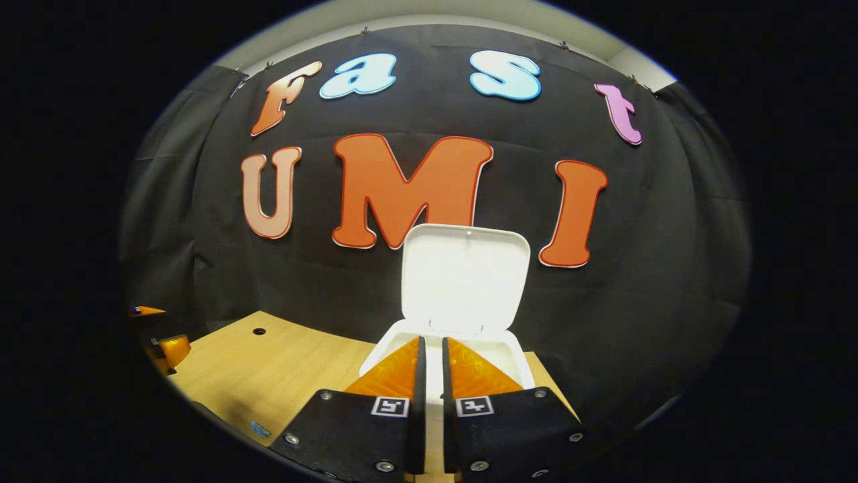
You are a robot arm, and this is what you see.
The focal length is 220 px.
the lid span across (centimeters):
16.7
